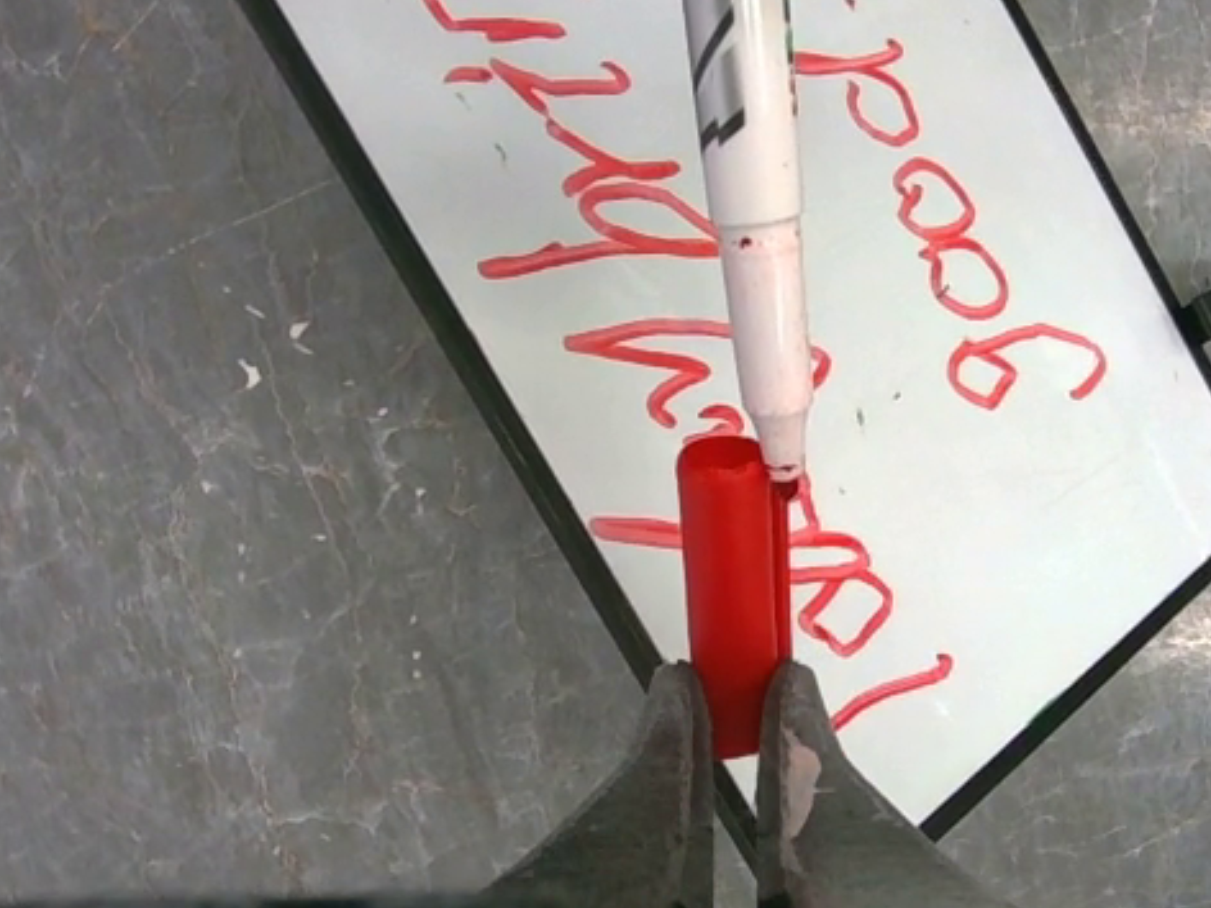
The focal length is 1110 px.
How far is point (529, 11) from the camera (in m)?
0.24
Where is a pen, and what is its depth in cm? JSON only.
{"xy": [750, 162], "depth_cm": 10.7}
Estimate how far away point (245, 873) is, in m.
0.44
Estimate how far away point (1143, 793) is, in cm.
38.3
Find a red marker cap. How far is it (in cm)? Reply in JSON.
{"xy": [732, 586], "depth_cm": 13.2}
